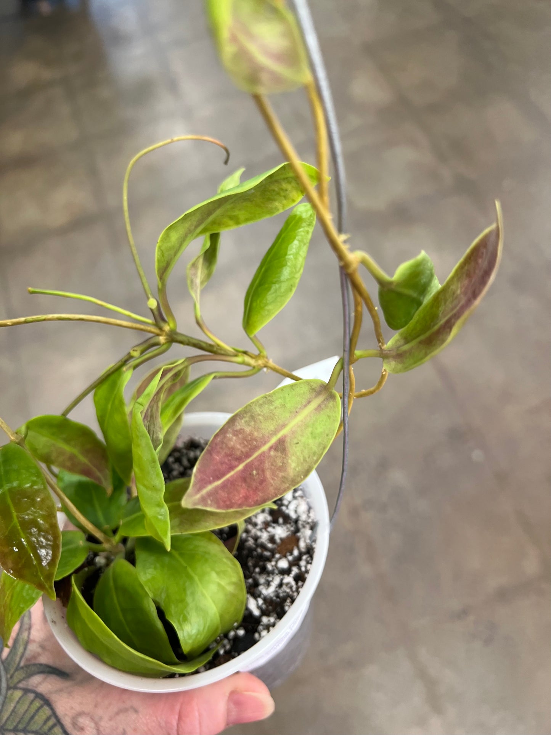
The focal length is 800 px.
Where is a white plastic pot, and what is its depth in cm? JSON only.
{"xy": [245, 658], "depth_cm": 29.9}
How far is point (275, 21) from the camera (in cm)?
16.5
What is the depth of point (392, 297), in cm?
23.8
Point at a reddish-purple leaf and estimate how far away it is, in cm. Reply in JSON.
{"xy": [447, 304], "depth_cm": 22.1}
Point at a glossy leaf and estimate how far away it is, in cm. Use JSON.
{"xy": [149, 472], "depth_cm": 23.1}
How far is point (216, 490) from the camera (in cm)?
23.7
